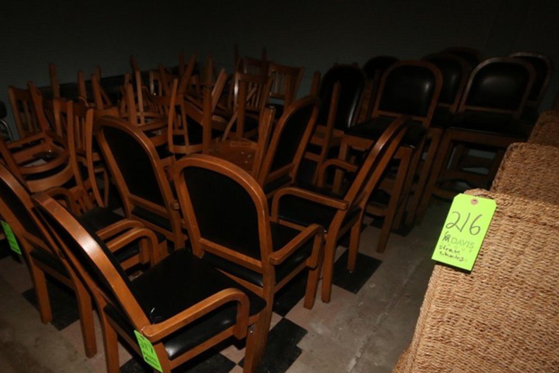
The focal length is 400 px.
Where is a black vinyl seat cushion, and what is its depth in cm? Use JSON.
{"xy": [181, 295], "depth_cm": 127.7}
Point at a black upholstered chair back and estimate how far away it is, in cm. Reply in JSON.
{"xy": [87, 254], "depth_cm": 88.3}
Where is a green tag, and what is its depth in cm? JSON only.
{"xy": [464, 231], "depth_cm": 75.2}
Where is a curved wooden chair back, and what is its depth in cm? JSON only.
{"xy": [139, 177], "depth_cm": 160.8}
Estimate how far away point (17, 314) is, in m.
1.81
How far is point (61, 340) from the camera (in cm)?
167.6
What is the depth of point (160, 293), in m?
1.28
